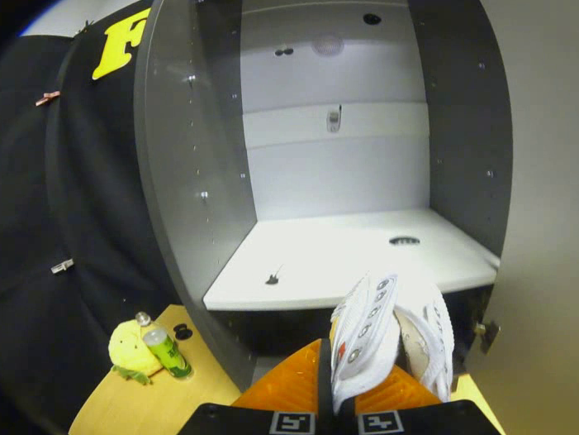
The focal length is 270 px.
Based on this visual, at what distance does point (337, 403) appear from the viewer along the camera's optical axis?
79 mm

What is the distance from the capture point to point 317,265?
1.035 feet

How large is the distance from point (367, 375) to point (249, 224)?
1.329ft

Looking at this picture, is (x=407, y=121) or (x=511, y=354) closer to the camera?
(x=511, y=354)

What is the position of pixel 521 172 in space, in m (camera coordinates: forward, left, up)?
(0.176, -0.207, 0.051)

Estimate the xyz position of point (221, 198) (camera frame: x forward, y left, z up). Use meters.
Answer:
(0.375, 0.096, 0.032)

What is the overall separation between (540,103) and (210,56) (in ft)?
1.349

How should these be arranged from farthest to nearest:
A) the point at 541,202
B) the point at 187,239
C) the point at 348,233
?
1. the point at 348,233
2. the point at 187,239
3. the point at 541,202

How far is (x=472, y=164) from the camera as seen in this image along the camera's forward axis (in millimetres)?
303

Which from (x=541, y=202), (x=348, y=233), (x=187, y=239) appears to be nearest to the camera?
(x=541, y=202)

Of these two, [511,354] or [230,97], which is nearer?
[511,354]

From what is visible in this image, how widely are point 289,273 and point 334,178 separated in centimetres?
26.5

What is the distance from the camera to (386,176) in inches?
19.15

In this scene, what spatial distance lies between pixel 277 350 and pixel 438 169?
46.2cm

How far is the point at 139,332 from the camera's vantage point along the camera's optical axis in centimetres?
49.2

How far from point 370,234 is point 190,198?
0.256 m

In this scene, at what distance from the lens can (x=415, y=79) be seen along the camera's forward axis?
413 mm

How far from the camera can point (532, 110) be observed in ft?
0.459

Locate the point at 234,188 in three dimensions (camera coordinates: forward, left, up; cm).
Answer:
(43.0, 8.9, 5.4)

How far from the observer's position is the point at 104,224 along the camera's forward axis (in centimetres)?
66.4

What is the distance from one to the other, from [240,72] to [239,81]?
0.025 meters

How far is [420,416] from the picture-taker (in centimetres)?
5.5

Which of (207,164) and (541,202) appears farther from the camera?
(207,164)
